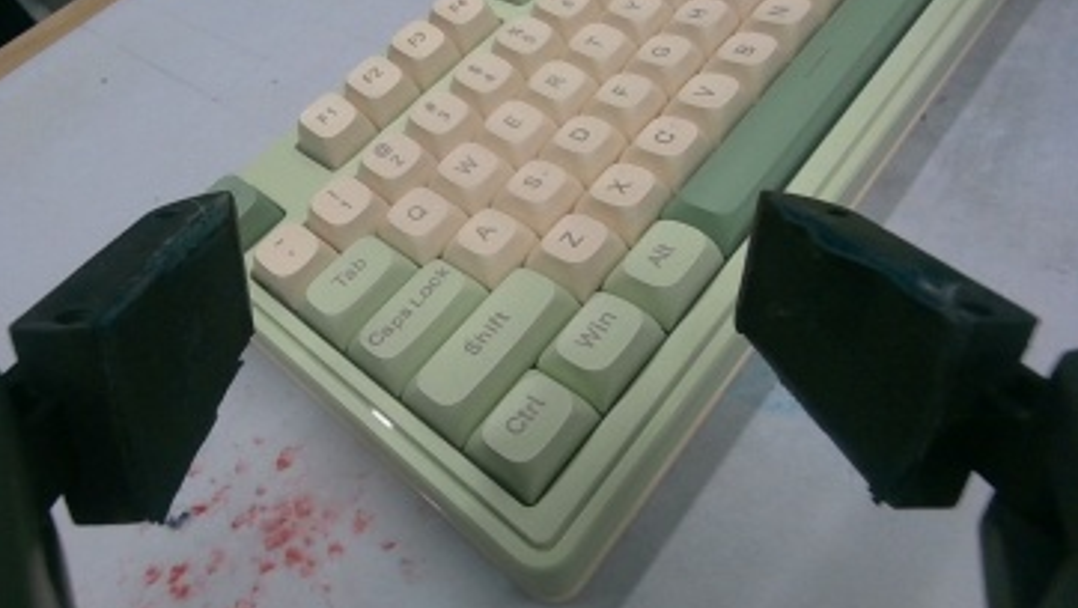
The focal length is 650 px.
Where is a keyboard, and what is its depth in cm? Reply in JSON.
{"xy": [674, 64], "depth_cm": 17.4}
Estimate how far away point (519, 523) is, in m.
0.12
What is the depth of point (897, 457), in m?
0.07
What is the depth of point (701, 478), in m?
0.14
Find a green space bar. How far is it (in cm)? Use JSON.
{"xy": [760, 153], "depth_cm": 15.2}
